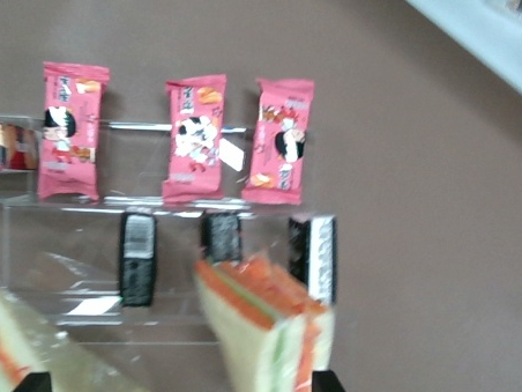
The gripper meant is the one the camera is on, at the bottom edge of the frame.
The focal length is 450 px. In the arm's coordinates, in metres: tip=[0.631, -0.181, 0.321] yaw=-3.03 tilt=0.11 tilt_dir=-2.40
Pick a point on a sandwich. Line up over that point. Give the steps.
Sandwich: pixel (274, 331)
Spot straight below the gripper: (179, 253)
Offset right in the image: about 0.049 m
Offset up in the image: about -0.012 m
Image right, in the arm's axes = (cos(yaw), sin(yaw)) = (cos(-3.03), sin(-3.03)) = (-0.994, -0.111)
Image up, in the arm's axes = (-sin(yaw), cos(yaw)) = (0.111, -0.994)
Move = offset right * image right + offset up * image up = 0.049 * (-0.994, -0.111) + (-0.012) * (0.111, -0.994) = (-0.050, 0.006) m
New position = tip + move = (0.631, -0.181) + (-0.050, 0.006) = (0.581, -0.175) m
Length of the move = sqrt((-0.050)^2 + 0.006^2) = 0.050 m
Lined up before moving (within 0.02 m)? 0.050 >= 0.02, so no
